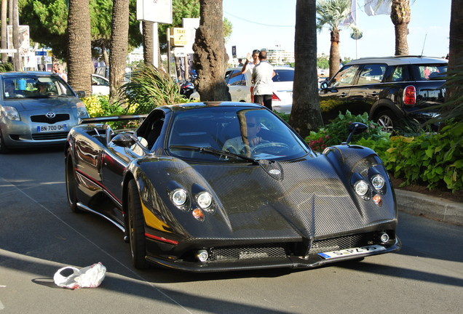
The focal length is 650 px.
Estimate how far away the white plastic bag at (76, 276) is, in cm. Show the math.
Endpoints: (53, 280), (105, 274)
True span ≈ 39.6 cm
Span in pixels = √((105 − 53)² + (280 − 274)²) = 52 px
Distance from the camera = focal length × true span / span in pixels = 650 × 39.6 / 52 = 495.0 cm
